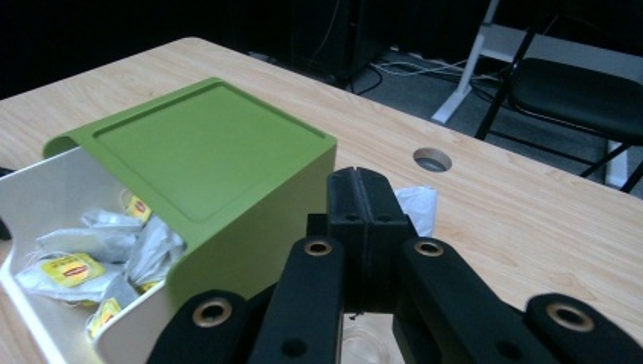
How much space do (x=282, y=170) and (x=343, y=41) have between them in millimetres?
1546

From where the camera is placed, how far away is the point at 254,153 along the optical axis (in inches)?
8.57

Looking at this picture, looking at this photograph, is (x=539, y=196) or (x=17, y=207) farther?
(x=539, y=196)

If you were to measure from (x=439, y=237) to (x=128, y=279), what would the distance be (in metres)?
0.276

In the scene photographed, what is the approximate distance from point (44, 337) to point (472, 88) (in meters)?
2.117

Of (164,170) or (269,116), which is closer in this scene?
(164,170)

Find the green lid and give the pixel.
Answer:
(205, 143)

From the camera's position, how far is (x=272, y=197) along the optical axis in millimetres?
191

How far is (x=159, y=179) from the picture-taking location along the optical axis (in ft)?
0.633

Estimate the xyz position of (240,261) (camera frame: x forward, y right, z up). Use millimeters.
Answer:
(197, -48, -48)

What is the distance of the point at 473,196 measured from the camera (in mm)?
384

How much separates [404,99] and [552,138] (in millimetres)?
746

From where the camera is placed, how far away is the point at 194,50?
0.637 metres

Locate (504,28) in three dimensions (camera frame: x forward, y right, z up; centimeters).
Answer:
(162.4, 91.0, 76.2)

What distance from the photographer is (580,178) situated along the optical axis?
422 mm

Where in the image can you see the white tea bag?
[419, 207]

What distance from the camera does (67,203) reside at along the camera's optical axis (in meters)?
0.233

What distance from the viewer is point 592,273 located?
0.314 metres

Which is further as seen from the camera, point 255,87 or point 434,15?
point 434,15
